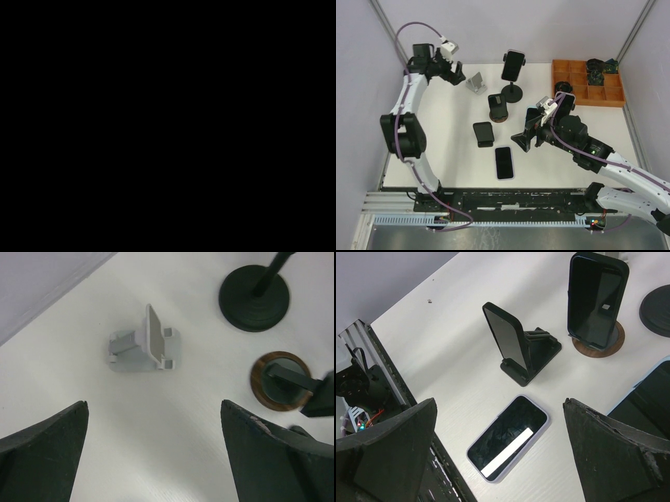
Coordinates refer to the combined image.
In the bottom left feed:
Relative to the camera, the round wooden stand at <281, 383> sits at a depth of 34 centimeters.
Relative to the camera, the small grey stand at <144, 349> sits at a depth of 25 centimeters.
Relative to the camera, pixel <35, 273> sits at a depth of 31 centimeters.
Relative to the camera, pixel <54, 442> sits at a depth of 10 centimeters.
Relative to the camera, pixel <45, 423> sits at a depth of 10 centimeters.
